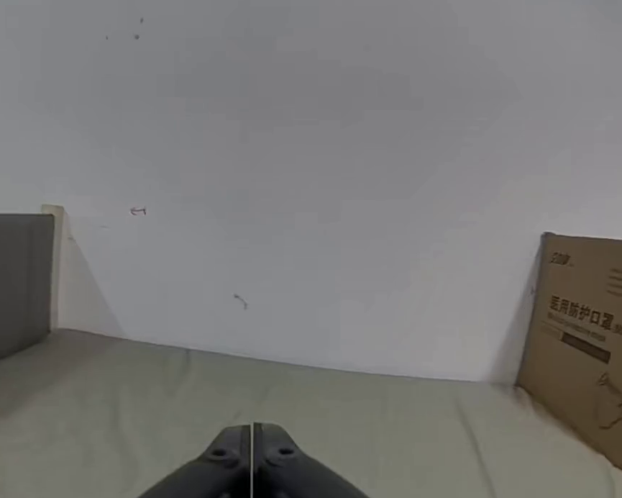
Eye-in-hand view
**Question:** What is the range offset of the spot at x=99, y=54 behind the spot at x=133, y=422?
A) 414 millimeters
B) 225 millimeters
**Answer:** A)

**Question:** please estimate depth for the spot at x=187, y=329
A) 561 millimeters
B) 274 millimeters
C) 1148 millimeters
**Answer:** C)

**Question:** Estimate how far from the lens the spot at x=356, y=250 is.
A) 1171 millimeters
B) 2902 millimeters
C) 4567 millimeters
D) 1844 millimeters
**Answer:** A)

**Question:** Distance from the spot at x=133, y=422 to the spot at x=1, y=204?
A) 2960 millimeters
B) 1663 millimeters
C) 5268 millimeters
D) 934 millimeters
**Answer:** D)

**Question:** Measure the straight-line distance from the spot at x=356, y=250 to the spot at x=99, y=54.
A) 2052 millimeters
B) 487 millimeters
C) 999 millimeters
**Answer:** C)

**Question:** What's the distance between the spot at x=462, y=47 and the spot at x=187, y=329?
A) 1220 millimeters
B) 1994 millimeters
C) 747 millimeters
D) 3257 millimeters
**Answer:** A)

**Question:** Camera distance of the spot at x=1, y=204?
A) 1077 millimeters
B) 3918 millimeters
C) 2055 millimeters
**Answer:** A)

